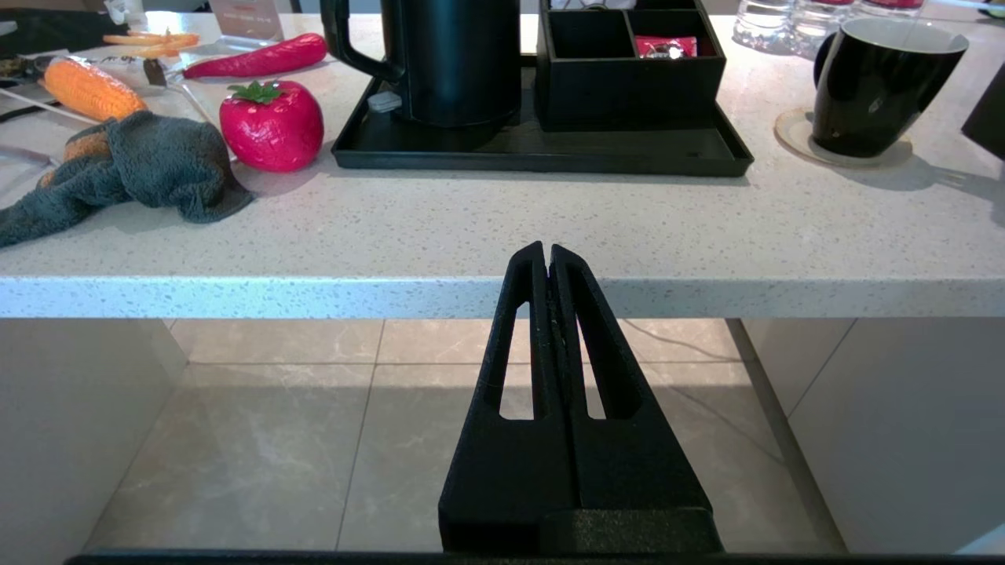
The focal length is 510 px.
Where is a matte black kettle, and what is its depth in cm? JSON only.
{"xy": [451, 38], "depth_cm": 45.3}
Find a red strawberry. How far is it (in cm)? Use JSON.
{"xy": [270, 114], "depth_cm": 39.3}
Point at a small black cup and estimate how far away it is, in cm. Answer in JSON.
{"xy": [888, 60], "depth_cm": 40.1}
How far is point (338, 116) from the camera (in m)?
0.54
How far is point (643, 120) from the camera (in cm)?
51.3
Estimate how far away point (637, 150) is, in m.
0.47
